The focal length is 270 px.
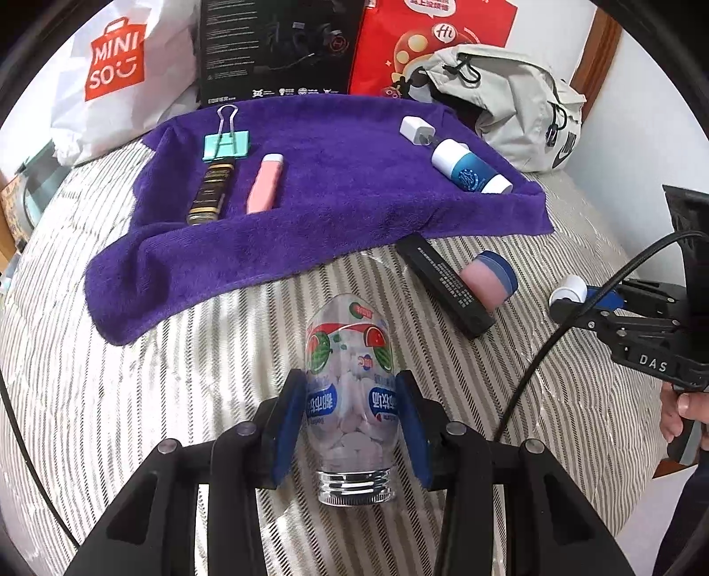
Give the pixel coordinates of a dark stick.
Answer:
[211,192]

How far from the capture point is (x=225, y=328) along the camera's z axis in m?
0.134

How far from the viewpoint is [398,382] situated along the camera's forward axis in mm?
104

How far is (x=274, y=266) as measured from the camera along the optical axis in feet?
0.471

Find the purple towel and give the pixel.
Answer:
[337, 194]

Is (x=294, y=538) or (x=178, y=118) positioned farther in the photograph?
(x=178, y=118)

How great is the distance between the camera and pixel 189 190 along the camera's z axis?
0.174m

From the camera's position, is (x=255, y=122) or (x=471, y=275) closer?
(x=471, y=275)

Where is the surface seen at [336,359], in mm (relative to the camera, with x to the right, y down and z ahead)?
(-5, 19, 100)

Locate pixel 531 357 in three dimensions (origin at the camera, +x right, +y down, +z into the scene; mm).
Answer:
(122, 34, 152)

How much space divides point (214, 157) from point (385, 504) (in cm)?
28.0

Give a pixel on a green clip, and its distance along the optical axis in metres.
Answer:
(226, 143), 0.194 metres

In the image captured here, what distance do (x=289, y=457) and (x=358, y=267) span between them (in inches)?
4.65

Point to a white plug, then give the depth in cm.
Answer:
(415,130), 24.6 cm

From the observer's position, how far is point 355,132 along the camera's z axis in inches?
10.03

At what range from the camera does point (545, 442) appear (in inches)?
4.78

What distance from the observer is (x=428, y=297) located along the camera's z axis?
0.535ft

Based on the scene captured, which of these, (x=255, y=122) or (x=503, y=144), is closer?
(x=255, y=122)

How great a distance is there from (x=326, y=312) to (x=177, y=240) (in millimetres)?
84

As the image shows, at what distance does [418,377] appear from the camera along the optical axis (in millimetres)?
136

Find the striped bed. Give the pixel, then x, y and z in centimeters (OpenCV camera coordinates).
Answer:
[133,399], at (-11.5, 4.9, 10.4)

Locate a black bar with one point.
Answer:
(446, 283)

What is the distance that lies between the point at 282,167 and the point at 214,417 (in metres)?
0.193
